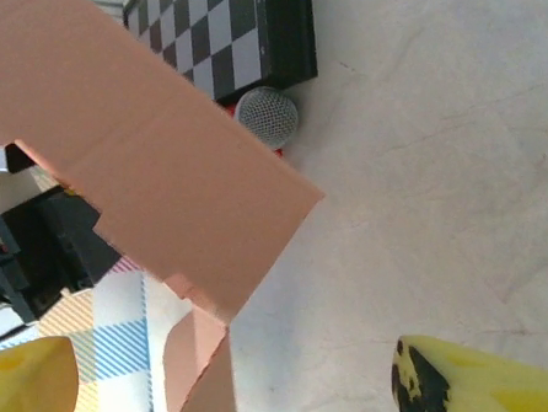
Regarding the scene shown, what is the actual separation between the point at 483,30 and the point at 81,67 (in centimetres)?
22.4

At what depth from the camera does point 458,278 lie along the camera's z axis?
0.938 ft

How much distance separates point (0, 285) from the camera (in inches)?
11.67

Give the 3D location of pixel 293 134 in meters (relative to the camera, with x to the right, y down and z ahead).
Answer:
(0.015, -0.060, 0.404)

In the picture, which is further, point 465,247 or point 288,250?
point 288,250

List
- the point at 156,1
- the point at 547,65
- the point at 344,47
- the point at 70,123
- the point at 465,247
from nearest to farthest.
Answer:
the point at 70,123, the point at 547,65, the point at 465,247, the point at 344,47, the point at 156,1

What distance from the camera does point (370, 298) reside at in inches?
13.63

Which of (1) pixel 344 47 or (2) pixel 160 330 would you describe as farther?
(2) pixel 160 330

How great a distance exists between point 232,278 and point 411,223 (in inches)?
8.84

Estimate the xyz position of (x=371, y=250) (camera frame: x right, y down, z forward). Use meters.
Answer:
(0.066, 0.030, 0.342)

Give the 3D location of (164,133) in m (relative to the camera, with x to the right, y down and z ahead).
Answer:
(-0.025, -0.017, 0.109)

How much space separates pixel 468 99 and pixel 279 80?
14.7cm

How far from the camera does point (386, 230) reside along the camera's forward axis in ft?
1.076

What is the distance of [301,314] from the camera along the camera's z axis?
41.6cm

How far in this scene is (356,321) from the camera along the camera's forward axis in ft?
1.183

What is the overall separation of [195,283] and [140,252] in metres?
0.014

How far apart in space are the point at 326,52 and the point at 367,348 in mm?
217

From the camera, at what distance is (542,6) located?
0.766 ft

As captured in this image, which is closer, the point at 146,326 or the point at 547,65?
the point at 547,65

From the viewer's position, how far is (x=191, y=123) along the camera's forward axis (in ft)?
0.367

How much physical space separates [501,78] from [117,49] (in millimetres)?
210

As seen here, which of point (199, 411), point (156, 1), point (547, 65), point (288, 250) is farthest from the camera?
point (156, 1)

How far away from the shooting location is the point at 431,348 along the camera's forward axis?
8.5 cm
